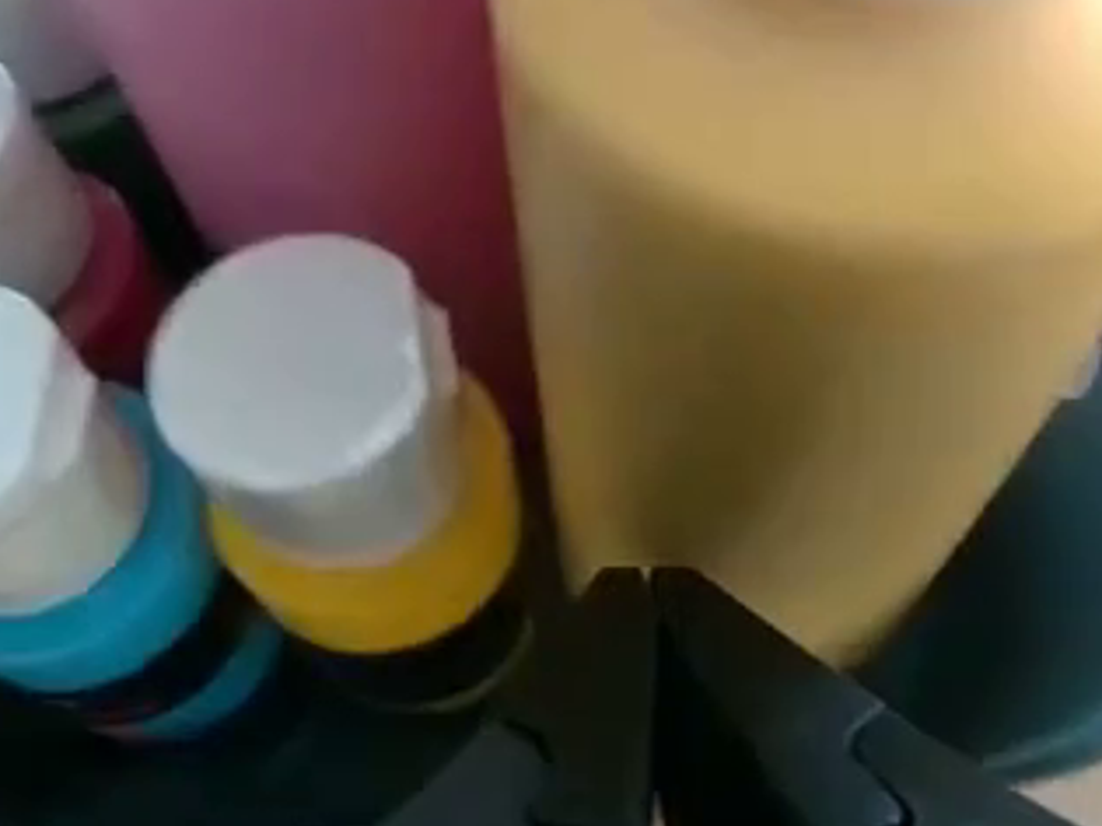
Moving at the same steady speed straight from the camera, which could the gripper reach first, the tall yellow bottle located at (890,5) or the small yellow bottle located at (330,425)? the tall yellow bottle
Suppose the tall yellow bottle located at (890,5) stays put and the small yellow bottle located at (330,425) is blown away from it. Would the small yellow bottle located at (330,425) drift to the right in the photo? no
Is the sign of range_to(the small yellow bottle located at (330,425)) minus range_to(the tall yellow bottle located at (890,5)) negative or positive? positive
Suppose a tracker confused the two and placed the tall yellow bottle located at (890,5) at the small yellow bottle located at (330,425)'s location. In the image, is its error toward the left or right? left
